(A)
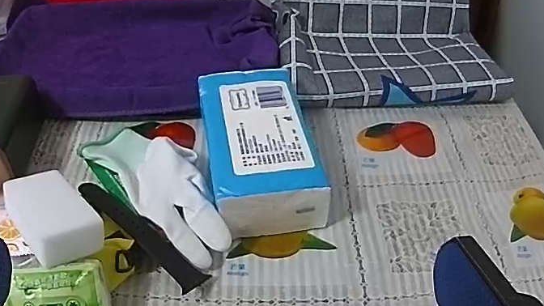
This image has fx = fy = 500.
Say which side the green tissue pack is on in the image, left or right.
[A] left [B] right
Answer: A
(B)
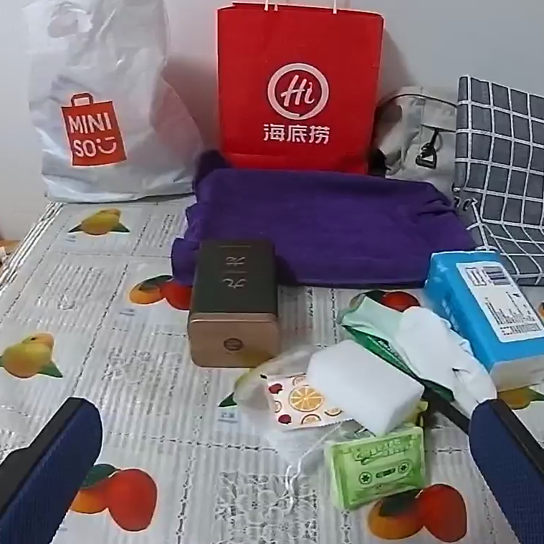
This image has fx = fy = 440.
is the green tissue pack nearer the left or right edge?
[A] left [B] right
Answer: B
